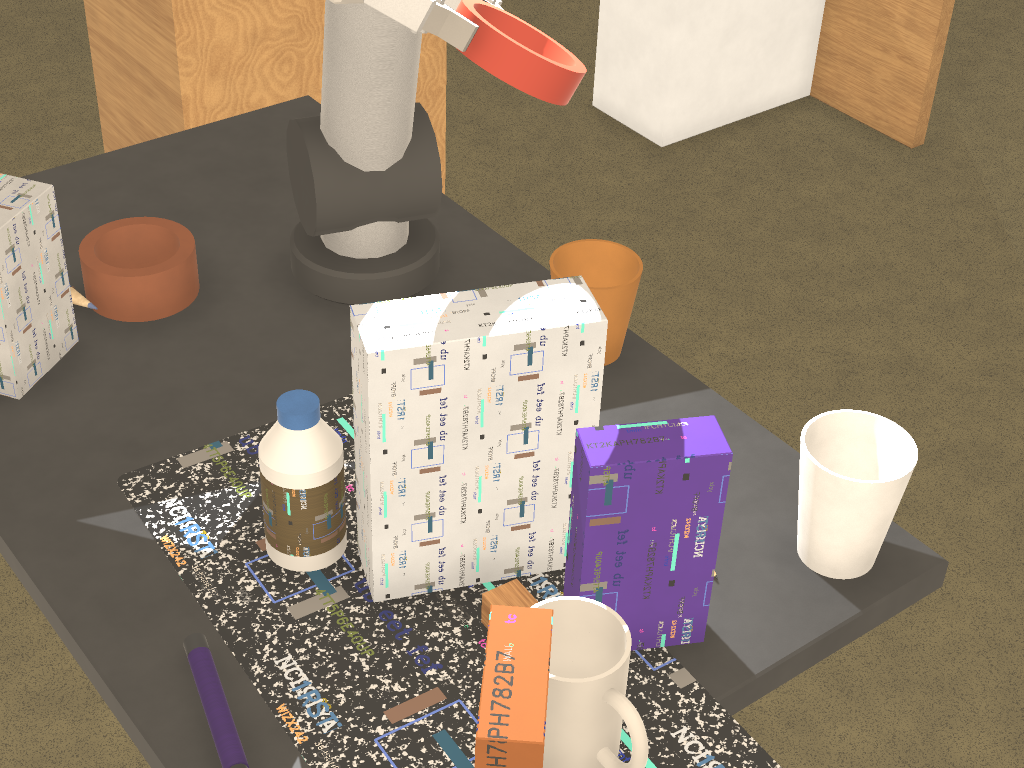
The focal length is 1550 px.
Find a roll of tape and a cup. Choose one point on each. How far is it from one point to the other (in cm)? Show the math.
Roll of tape: pixel (519, 58), depth ≈ 95.7 cm
Cup: pixel (846, 505), depth ≈ 109.6 cm
Gap across the image ≈ 37.0 cm
Depth gap = 109.6 - 95.7 = 13.9 cm
Straight-line distance = sqrt(gap across the image^2 + depth gap^2) = sqrt(37.0^2 + 13.9^2) = 39.5 cm
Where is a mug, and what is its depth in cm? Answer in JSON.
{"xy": [591, 700], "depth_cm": 94.2}
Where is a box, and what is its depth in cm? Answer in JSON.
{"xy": [470, 431], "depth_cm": 104.2}
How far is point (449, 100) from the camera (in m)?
3.10
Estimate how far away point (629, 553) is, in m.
1.03
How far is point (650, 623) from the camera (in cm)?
107.1
